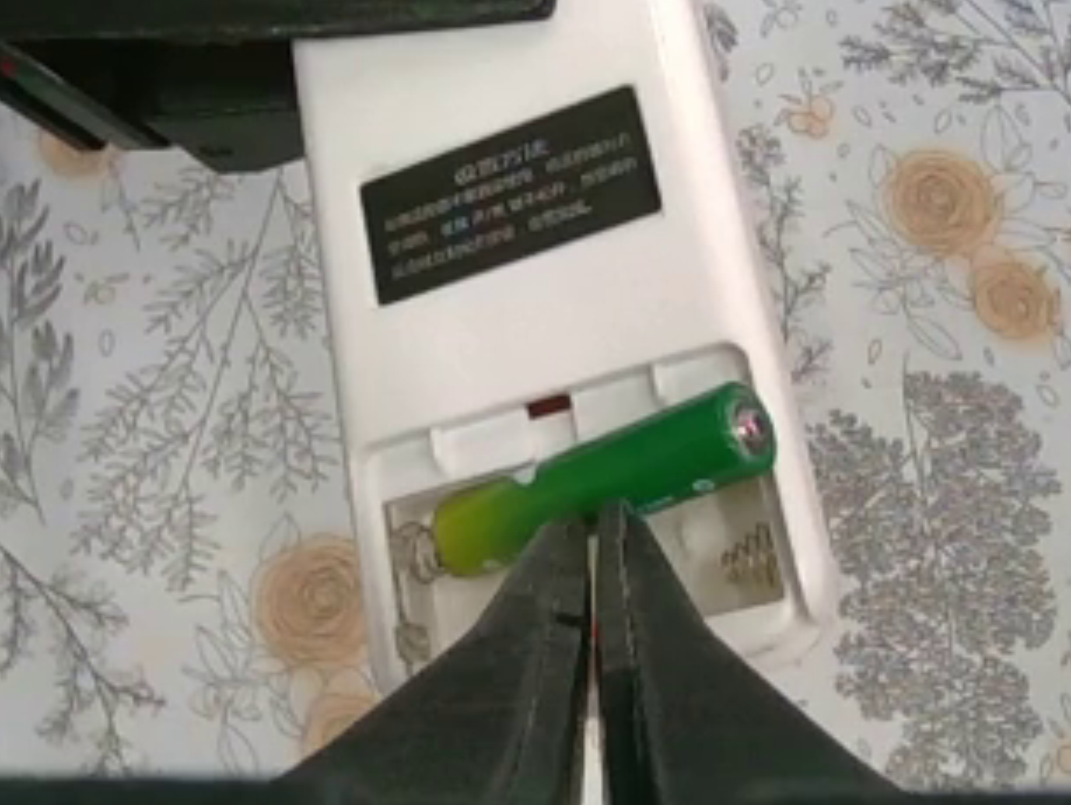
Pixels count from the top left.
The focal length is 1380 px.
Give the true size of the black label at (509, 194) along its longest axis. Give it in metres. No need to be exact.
It measures roughly 0.04 m.

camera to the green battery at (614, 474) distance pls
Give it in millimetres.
Looks like 149 mm.

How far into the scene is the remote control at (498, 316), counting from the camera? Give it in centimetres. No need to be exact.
Depth: 16 cm.

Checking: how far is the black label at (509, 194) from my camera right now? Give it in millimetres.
The black label at (509, 194) sits about 163 mm away.

